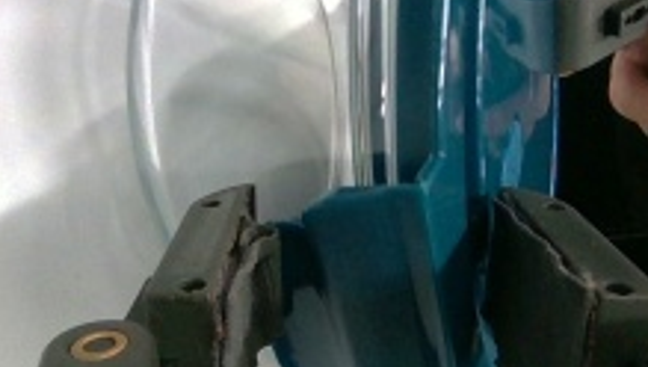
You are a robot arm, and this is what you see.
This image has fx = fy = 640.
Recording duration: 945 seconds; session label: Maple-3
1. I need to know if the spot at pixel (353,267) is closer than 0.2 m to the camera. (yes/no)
Yes.
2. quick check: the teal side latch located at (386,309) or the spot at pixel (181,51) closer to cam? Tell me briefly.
Closer: the teal side latch located at (386,309)
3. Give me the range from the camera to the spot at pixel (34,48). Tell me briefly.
The spot at pixel (34,48) sits about 0.157 m away.
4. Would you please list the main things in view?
Gripper jaws, blue plastic part, clear item, part of a hand
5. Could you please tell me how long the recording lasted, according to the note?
The recording lasted 945 seconds.
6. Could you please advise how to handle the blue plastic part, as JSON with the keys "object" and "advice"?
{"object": "blue plastic part", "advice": "Hold it gently but firmly, and avoid bending or forcing it."}
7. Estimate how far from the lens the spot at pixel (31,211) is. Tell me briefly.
0.137 m or so.
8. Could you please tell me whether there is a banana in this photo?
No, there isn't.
